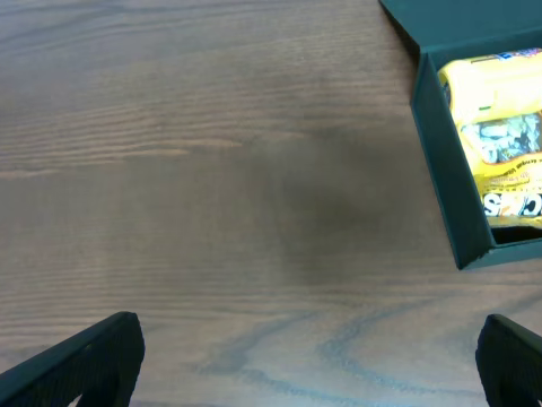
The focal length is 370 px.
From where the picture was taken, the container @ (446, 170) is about 12 inches away.
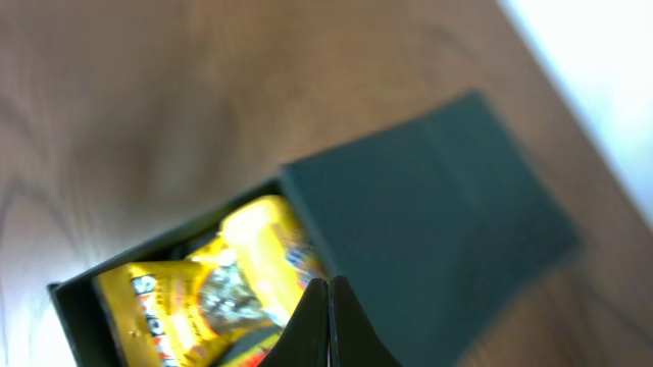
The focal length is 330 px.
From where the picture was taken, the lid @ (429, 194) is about 12 inches away.
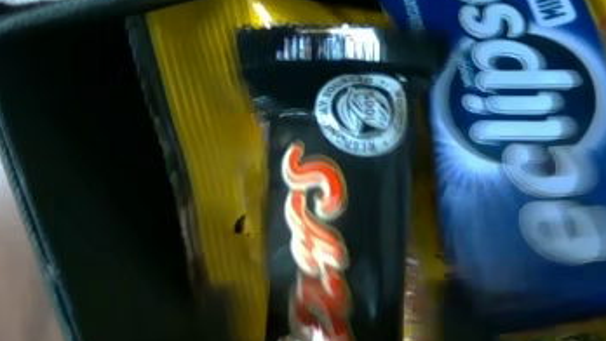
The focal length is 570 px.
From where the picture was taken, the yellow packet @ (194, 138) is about 5 inches away.
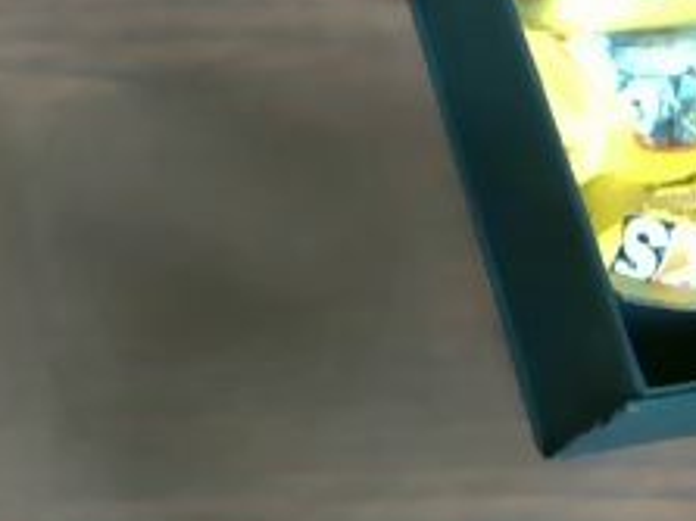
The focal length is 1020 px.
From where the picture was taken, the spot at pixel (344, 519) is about 13 inches away.
